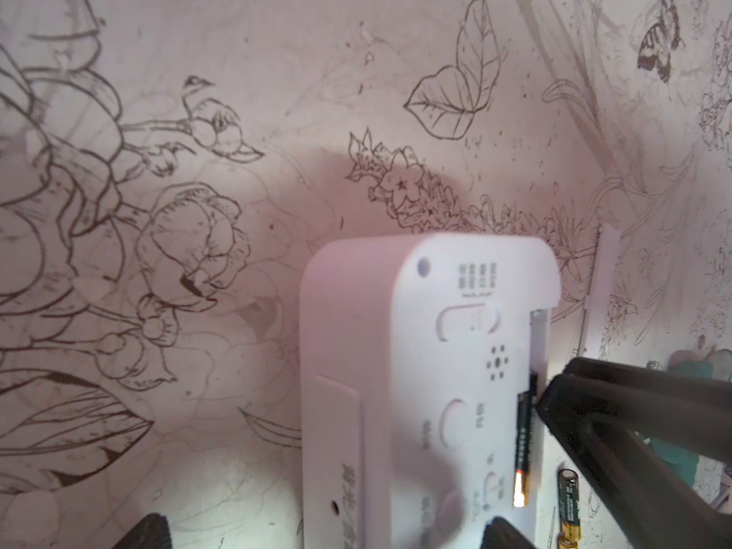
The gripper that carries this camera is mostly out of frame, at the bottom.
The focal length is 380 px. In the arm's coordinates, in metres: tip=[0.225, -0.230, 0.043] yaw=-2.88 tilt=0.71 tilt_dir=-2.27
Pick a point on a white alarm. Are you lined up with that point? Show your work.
White alarm: at (391, 430)
Going straight down, the gripper lands at: (268, 483)
Gap right in the picture ≈ 0.008 m
Gap up in the picture ≈ 0.028 m
Picture right, in the arm's axes = (cos(yaw), sin(yaw)) = (cos(-2.88), sin(-2.88)) = (-0.966, -0.259)
Picture up, in the arm's axes = (-sin(yaw), cos(yaw)) = (0.259, -0.966)
Move = gap right × picture right + gap up × picture up = 0.008 × (-0.966, -0.259) + 0.028 × (0.259, -0.966) = (0.000, -0.029) m
New position = tip + move = (0.225, -0.230) + (0.000, -0.029) = (0.225, -0.259) m
Distance to move = √(0.000² + (-0.029)²) = 0.029 m
Lined up (within 0.02 m)? 0.029 ≥ 0.02, so no
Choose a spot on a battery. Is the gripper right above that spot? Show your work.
Battery: at (524, 436)
Going straight down, the gripper lands at: (268, 483)
Gap right in the picture ≈ 0.069 m
Gap up in the picture ≈ 0.013 m
Picture right, in the arm's axes = (cos(yaw), sin(yaw)) = (cos(-2.88), sin(-2.88)) = (-0.966, -0.259)
Picture up, in the arm's axes = (-sin(yaw), cos(yaw)) = (0.259, -0.966)
Move = gap right × picture right + gap up × picture up = 0.069 × (-0.966, -0.259) + 0.013 × (0.259, -0.966) = (-0.063, -0.030) m
New position = tip + move = (0.225, -0.230) + (-0.063, -0.030) = (0.162, -0.260) m
Distance to move = √((-0.063)² + (-0.030)²) = 0.070 m
Lined up (within 0.02 m)? 0.070 ≥ 0.02, so no
